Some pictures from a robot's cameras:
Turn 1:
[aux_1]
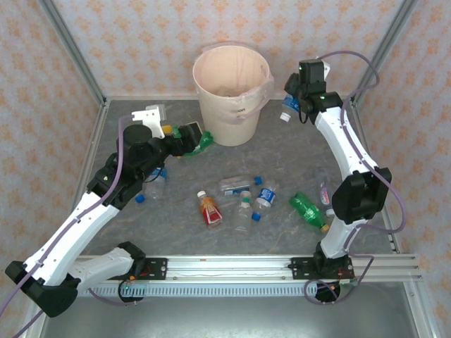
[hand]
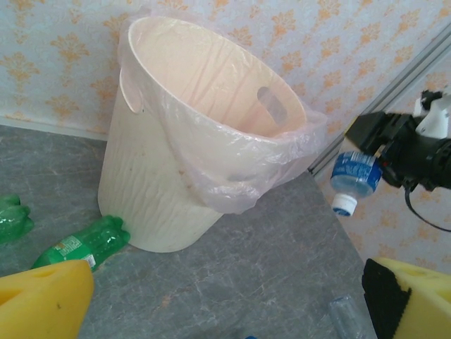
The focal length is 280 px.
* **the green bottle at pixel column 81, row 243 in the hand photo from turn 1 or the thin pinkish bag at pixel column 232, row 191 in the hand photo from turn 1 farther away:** The green bottle
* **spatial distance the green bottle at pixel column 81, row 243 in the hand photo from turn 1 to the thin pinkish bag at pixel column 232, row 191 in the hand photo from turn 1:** 22.3cm
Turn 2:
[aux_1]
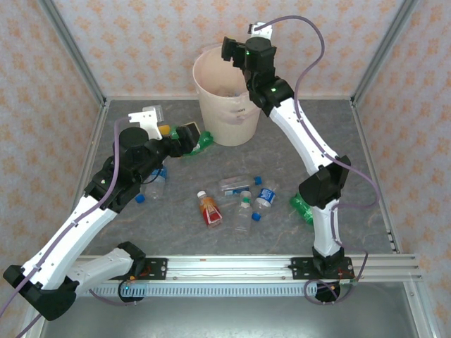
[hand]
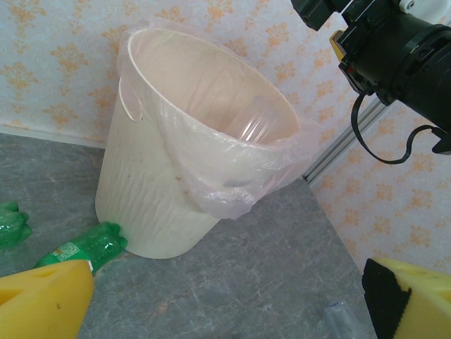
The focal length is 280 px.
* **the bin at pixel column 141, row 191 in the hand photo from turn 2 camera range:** 36.8cm
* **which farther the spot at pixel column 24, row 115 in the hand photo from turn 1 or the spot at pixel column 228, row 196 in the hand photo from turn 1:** The spot at pixel column 24, row 115 in the hand photo from turn 1
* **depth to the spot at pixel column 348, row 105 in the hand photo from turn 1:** 79.0cm
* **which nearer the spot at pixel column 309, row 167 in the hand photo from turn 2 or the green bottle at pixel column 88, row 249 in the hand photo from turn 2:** The green bottle at pixel column 88, row 249 in the hand photo from turn 2
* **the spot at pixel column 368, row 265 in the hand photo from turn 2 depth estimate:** 9.0cm
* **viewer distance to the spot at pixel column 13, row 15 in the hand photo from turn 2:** 42.4cm
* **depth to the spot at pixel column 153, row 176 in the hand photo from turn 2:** 34.2cm
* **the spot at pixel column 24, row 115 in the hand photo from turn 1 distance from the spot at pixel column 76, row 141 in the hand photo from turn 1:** 10.9cm
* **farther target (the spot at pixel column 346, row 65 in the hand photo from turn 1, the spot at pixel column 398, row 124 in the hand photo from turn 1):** The spot at pixel column 346, row 65 in the hand photo from turn 1
